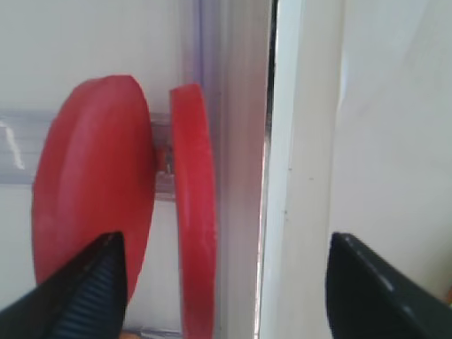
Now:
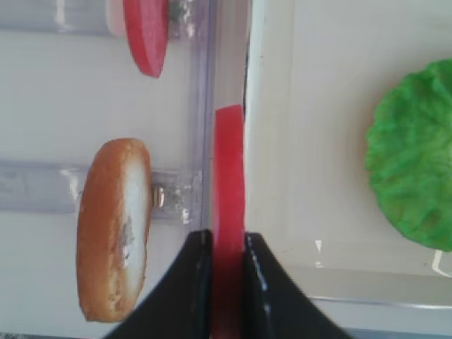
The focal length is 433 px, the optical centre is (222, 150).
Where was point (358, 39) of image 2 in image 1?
[426, 192]
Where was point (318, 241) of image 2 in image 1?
out of view
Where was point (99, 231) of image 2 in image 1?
out of view
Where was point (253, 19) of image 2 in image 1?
[270, 167]
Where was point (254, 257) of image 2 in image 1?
on the gripper
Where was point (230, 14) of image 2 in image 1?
[239, 161]
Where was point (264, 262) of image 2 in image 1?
on the gripper
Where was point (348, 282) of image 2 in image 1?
out of view
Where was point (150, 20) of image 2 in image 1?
hidden
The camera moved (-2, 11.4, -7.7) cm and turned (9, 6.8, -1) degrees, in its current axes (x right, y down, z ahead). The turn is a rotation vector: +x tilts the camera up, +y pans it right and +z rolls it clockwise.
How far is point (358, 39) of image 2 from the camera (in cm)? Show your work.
In image 1: (426, 192)
Lens distortion: small
Corrected for the turn = (426, 192) rotated by (-9, -6.8, 1) degrees = (370, 262)
Shift in y = 262 − 39 = 223 px
Pixels from centre = 262 − 150 = 112 px
Depth = (focal length × move down − pixels from centre × move ahead) / shift = (433 × 11.4 − 112 × (-7.7)) / 223 = (4936.2 − (-862.4)) / 223 = 5798.6 / 223 = 26.0 cm
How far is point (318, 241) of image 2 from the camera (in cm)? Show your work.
In image 1: out of view, so can't triangulate
Depth by eye ≈ 29.0 cm
